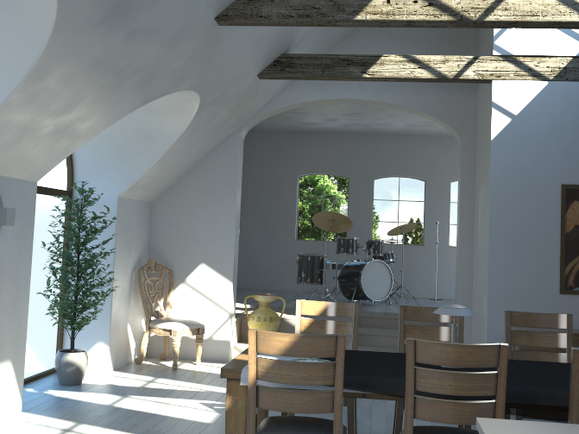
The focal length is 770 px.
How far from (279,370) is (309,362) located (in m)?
0.15

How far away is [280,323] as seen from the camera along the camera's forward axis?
9619 mm

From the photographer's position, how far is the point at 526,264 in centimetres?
734

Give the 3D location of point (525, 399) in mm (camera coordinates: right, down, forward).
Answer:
(1191, 923, 3903)

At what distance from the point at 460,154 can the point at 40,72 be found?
5398 mm

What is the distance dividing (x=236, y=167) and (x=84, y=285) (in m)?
2.51

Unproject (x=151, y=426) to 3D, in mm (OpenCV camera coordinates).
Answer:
(-1034, 1568, 5821)

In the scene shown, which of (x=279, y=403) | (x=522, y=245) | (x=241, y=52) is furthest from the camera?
(x=522, y=245)

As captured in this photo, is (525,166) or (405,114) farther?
(405,114)

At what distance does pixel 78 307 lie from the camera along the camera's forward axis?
7.46m

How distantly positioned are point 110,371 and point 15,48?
4379mm

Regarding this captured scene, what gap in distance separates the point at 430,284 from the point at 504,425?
1148 cm

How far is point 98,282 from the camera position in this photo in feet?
24.4

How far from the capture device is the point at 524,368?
4521 millimetres

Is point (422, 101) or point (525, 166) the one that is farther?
point (422, 101)

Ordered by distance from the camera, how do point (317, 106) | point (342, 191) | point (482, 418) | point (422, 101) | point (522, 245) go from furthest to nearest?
point (342, 191)
point (317, 106)
point (422, 101)
point (522, 245)
point (482, 418)

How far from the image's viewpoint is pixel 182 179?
910 centimetres

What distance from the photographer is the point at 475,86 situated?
8.71 meters

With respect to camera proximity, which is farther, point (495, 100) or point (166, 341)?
point (166, 341)

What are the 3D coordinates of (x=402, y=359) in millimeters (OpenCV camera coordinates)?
(688, 864, 4692)

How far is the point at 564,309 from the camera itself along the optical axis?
23.9 feet

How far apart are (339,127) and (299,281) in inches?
122

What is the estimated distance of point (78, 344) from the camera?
796 centimetres
